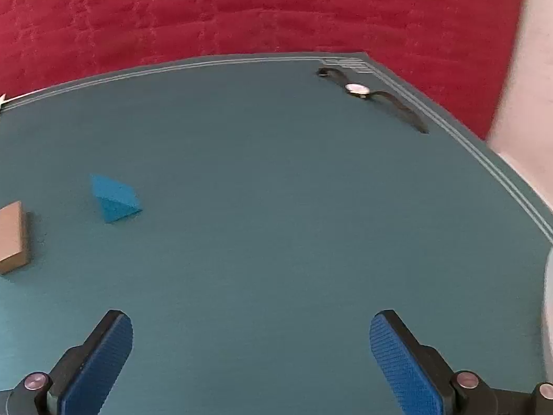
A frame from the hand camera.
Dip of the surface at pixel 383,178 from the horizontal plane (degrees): 0°
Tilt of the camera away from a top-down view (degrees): 46°
